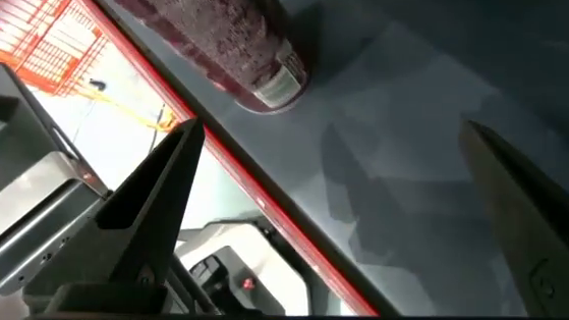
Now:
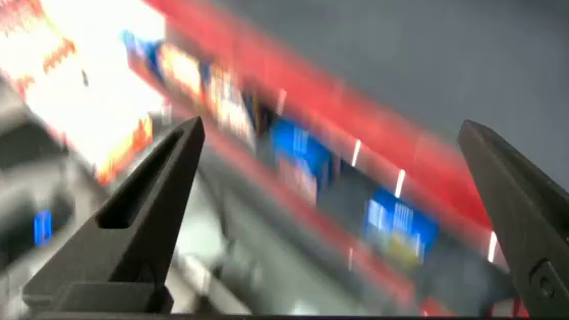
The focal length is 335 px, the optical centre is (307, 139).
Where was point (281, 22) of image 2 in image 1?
[308, 188]
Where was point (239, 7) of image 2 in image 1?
[261, 157]
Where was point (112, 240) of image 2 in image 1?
on the gripper
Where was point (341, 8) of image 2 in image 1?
[382, 172]
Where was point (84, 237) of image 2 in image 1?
on the gripper
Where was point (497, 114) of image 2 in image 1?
out of view
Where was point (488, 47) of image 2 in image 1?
out of view
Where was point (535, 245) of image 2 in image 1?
on the gripper
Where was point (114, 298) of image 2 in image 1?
on the gripper
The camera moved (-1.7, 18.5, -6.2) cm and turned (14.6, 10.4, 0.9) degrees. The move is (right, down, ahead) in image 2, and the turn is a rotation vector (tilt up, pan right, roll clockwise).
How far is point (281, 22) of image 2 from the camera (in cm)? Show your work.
In image 1: (308, 188)
Lens distortion: small
Without the rotation = (308, 188) rotated by (-14.6, -10.4, -0.9) degrees = (246, 283)
Parallax in y = 283 - 22 = 261 px
Pixels from centre = 283 - 139 = 144 px
Depth = (focal length · move down - pixels from centre · move ahead) / parallax = (335 · 18.5 - 144 · (-6.2)) / 261 = (6197.5 - (-892.8)) / 261 = 7090.3 / 261 = 27.2 cm
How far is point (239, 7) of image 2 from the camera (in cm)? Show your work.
In image 1: (261, 157)
Lens distortion: small
Without the rotation = (261, 157) rotated by (-14.6, -10.4, -0.9) degrees = (193, 250)
Parallax in y = 250 - 7 = 243 px
Pixels from centre = 250 - 139 = 111 px
Depth = (focal length · move down - pixels from centre · move ahead) / parallax = (335 · 18.5 - 111 · (-6.2)) / 243 = (6197.5 - (-688.2)) / 243 = 6885.7 / 243 = 28.3 cm
